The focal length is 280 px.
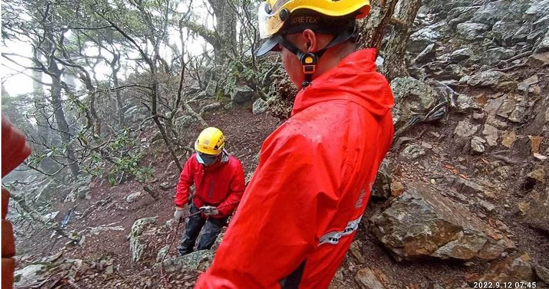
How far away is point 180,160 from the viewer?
8492 millimetres

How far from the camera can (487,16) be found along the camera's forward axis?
7688 mm

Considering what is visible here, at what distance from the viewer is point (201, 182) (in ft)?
14.9

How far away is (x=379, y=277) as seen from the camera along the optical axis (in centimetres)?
320

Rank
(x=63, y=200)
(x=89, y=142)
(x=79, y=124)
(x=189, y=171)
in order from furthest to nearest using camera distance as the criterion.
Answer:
1. (x=79, y=124)
2. (x=63, y=200)
3. (x=89, y=142)
4. (x=189, y=171)

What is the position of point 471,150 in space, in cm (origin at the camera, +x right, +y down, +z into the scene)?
(325, 10, 466)

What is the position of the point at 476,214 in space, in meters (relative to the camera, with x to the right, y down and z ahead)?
(2.63, 0.91, 3.68)

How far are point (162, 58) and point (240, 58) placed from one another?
8.02 feet

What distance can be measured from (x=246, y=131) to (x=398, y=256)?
6.01 m

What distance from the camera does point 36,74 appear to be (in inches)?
863

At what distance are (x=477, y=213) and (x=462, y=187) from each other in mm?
511

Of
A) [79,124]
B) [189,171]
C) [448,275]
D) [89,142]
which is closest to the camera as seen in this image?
[448,275]

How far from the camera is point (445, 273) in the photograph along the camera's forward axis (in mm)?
3164

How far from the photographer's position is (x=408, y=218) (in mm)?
3281

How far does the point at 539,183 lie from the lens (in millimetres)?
3695

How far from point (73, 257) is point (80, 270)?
2236 mm

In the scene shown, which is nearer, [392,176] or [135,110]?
[392,176]

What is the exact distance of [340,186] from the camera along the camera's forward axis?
1.19m

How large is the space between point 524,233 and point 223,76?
28.9 ft

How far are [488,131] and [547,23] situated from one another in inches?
132

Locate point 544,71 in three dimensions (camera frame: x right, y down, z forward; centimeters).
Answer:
(476, -128, 496)

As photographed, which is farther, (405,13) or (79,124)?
(79,124)

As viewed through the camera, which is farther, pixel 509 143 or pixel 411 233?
pixel 509 143
